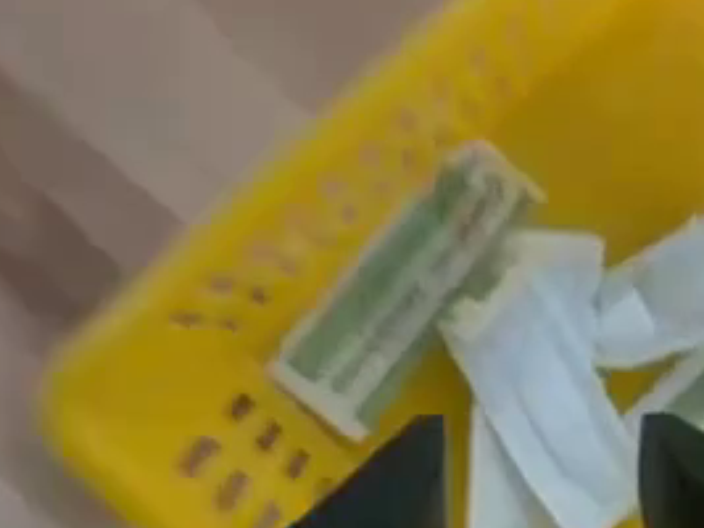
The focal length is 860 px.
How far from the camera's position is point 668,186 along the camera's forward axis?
165 mm

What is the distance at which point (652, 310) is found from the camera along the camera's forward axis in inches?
6.27

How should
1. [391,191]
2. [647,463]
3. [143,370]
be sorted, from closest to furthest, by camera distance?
[647,463] → [143,370] → [391,191]

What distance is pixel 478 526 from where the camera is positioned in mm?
155

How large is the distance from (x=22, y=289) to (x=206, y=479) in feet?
0.214

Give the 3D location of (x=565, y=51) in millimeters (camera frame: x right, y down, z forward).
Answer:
(41, -40, 161)

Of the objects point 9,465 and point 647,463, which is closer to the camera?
point 647,463

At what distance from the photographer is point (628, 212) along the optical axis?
0.542ft

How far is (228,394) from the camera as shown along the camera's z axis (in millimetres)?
146

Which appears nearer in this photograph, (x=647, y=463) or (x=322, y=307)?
(x=647, y=463)

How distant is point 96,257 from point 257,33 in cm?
5.1

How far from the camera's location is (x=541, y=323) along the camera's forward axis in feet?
0.526

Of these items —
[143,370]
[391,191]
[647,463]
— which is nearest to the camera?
[647,463]

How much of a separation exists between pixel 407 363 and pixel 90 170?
0.224 feet

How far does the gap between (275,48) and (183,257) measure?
6.9 centimetres

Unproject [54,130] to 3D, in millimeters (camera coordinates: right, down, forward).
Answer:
(-53, -24, 168)

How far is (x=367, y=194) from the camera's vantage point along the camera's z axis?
146 millimetres

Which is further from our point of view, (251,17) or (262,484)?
(251,17)

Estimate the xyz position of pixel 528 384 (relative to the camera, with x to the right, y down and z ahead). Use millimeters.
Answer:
(34, 23, 159)

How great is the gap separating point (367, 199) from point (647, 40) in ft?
0.216

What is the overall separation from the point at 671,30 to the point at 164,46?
0.316 ft

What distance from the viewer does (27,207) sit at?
0.551 ft

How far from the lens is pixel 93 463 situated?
0.364 ft
